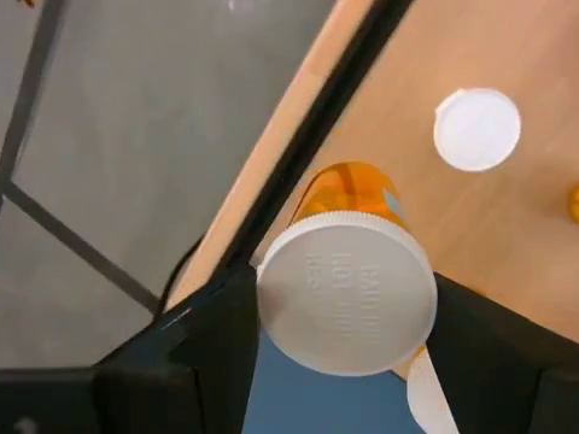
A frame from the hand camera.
### Checking: how far is the spot at pixel 86,93 from my camera right now? Answer in a sentence.
The spot at pixel 86,93 is at a depth of 132.7 cm.

### The spot at pixel 305,350 closer than 4.6 cm to the lens?
no

### Camera distance of the spot at pixel 431,139? Answer in a sentence.
The range from the camera to the spot at pixel 431,139 is 18.4 cm.

### In this picture, how far from the camera is the spot at pixel 487,367? Answer in a sentence.
Seen from the camera, the spot at pixel 487,367 lies at a depth of 7.2 cm.

### I wonder if the spot at pixel 375,253 is further away from the camera than the spot at pixel 120,207.
no

